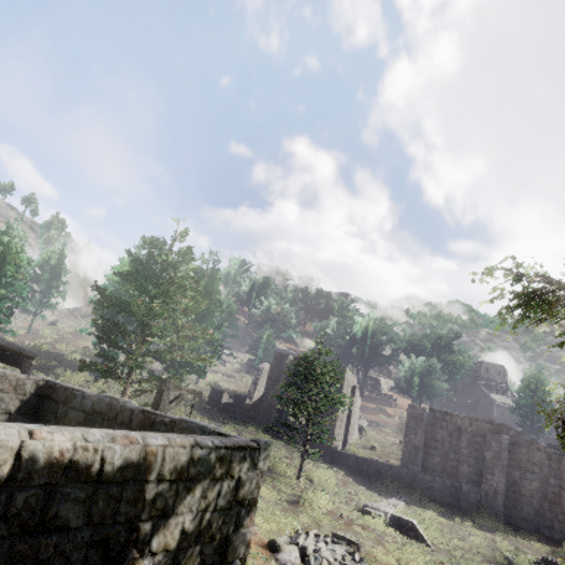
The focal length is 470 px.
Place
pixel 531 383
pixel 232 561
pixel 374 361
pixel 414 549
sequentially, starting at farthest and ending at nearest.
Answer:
pixel 374 361 → pixel 531 383 → pixel 414 549 → pixel 232 561

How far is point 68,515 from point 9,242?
30.7 metres

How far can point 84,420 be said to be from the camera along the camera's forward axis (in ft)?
31.2

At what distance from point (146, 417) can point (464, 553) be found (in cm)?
2211

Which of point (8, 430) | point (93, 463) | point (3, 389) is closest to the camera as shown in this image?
point (8, 430)

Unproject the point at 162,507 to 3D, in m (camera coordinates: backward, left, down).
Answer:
(-5.76, 1.48, 2.71)

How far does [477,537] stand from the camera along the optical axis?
26.9m

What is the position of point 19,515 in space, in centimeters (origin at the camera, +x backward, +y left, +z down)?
(-405, 231, 203)

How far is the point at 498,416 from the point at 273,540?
234 ft

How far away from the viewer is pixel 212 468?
21.8 ft

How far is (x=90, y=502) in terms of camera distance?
475cm

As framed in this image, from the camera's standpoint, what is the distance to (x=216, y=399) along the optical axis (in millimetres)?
39028

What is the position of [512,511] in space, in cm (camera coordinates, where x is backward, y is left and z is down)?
(-3137, -1412, 1415)

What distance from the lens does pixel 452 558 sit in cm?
2289

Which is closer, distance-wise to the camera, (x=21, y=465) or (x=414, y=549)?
(x=21, y=465)

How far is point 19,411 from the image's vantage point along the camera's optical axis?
9.83 m

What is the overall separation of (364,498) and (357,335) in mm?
50786

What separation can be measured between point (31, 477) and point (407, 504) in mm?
30291

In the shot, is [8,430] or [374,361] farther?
[374,361]

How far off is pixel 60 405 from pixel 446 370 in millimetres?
72119

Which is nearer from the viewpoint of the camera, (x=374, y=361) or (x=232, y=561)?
(x=232, y=561)

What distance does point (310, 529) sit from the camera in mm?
20332

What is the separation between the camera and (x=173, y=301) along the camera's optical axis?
22.2m
